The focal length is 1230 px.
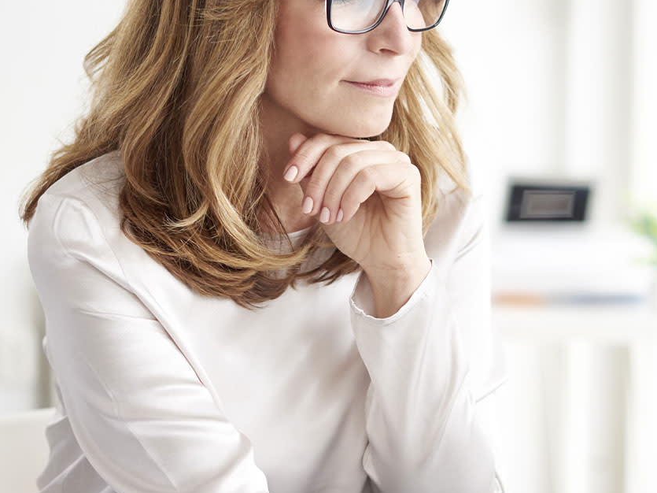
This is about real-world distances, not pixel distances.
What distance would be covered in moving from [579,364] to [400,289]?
87.0 inches

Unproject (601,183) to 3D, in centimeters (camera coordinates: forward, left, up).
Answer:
(334, -75, 17)

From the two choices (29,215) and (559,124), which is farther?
(559,124)

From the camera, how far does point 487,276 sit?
140cm

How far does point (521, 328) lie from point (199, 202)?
1.43 m

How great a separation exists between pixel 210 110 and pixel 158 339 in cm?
24

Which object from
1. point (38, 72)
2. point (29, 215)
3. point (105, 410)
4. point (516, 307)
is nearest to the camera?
point (105, 410)

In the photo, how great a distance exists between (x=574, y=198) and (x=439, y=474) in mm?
1680

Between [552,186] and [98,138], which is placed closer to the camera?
[98,138]

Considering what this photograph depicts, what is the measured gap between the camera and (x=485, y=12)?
10.9ft

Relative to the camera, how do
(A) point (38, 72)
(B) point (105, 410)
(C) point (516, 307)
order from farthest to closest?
(A) point (38, 72) > (C) point (516, 307) > (B) point (105, 410)

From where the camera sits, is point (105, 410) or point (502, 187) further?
point (502, 187)

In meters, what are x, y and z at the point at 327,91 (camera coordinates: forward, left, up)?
(1.23, 0.00, 0.16)

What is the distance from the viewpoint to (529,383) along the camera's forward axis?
136 inches

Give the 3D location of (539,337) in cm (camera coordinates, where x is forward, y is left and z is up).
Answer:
(255, -44, -19)

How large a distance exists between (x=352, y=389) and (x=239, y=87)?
0.33m

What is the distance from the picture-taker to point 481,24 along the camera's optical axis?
3.31 metres

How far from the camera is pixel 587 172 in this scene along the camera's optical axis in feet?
10.9

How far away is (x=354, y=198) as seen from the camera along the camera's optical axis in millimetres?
1187

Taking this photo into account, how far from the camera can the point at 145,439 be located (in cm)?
106

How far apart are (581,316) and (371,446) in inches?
55.1

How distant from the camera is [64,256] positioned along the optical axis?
1.14 metres

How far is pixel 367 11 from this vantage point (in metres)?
1.19
